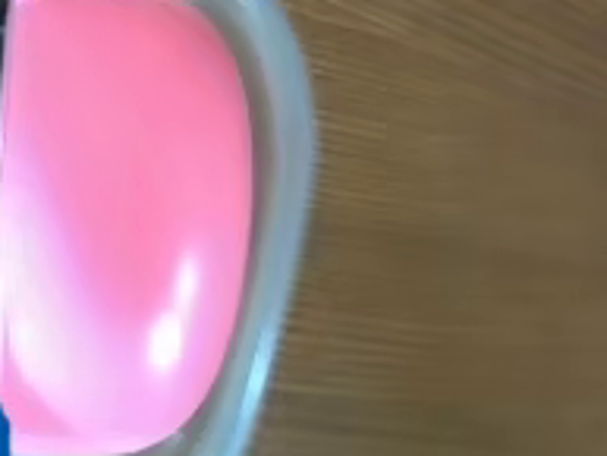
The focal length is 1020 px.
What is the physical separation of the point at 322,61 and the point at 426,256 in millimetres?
73

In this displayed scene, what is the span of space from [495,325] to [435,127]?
72mm

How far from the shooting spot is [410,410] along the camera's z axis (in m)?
0.329

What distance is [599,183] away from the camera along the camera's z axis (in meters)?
0.363

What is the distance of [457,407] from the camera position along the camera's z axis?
34.3cm

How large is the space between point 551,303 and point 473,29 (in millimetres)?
100

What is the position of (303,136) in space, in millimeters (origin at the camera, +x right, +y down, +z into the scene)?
(-1, -15, 177)

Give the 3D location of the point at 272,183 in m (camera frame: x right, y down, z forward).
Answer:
(-0.006, -0.007, 0.178)

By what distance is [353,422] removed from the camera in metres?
0.314

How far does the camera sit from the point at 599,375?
387mm

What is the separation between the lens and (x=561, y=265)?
0.360 metres

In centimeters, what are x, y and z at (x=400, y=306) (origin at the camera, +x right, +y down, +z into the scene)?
(2.6, 2.3, 31.6)

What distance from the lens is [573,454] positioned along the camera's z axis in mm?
388

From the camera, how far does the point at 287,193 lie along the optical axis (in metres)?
0.179

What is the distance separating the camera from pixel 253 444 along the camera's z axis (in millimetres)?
289
